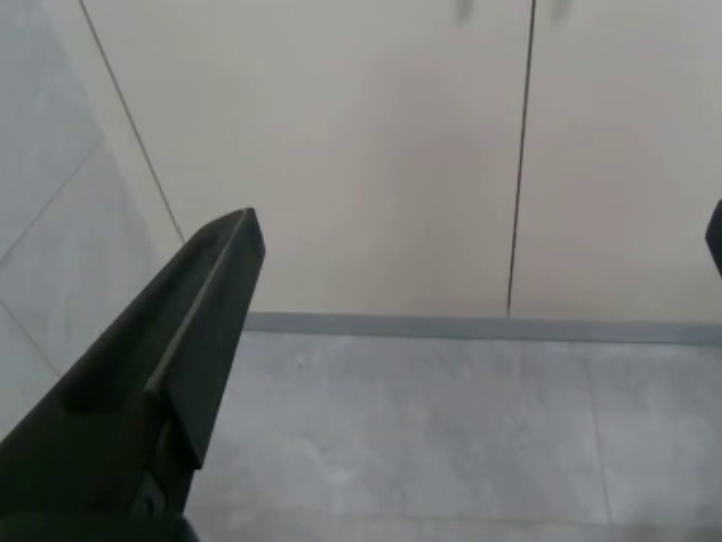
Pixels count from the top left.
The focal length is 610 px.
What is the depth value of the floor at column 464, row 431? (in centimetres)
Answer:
79cm
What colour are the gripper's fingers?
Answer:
Black
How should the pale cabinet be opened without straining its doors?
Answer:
Grip a door by its handle near the central gap and pull gently, letting it swing on its hinge.
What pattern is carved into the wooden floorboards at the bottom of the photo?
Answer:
The floor is tiled, not wooden
